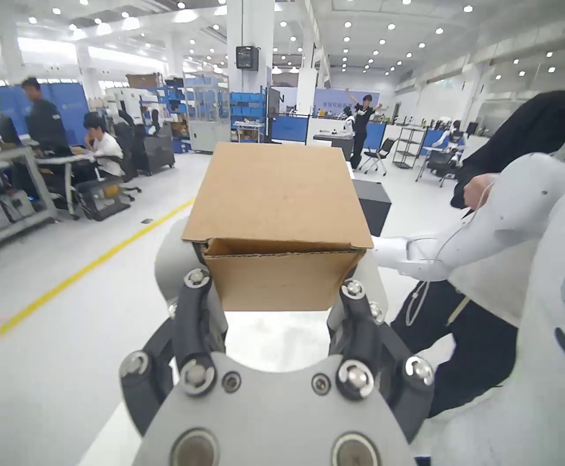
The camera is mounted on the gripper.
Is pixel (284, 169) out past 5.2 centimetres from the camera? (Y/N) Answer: Y.
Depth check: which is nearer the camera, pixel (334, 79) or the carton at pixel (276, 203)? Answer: The carton at pixel (276, 203).
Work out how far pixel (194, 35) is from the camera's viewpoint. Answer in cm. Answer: 554.8 centimetres.
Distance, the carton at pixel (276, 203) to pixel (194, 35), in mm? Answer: 8134 millimetres.
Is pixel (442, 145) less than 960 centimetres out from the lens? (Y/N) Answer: Y.
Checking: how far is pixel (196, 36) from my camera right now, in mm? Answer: 5569 millimetres.
